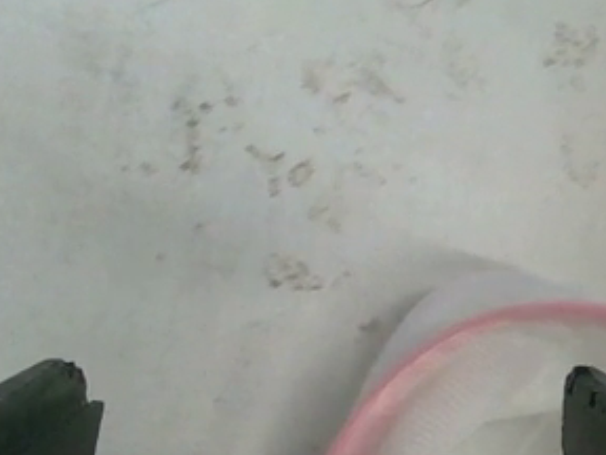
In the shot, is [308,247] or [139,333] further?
[308,247]

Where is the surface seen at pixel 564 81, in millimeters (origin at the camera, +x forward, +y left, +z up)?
(374, -108, 60)

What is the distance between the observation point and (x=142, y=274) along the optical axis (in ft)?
0.846

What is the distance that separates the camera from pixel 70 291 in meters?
0.245

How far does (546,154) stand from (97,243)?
0.191 metres

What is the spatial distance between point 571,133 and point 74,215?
214mm

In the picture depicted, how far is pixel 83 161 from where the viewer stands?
25.2 cm

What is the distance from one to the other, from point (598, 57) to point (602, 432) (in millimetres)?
300

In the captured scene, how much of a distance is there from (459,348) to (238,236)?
0.075 metres

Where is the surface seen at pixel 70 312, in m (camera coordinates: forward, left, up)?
(0.244, 0.061, -0.023)

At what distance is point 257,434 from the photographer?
272mm

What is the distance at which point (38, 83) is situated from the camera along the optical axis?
24.8cm

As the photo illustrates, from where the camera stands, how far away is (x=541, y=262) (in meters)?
0.353

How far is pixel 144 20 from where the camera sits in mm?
268

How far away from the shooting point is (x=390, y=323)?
30.6 centimetres

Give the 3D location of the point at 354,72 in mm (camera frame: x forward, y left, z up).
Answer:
(310, -18, 52)

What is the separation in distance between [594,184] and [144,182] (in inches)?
8.00

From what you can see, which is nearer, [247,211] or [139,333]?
[139,333]

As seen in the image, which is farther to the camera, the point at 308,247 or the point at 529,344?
the point at 308,247

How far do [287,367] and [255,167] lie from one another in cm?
6.2

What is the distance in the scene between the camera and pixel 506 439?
1.080 feet
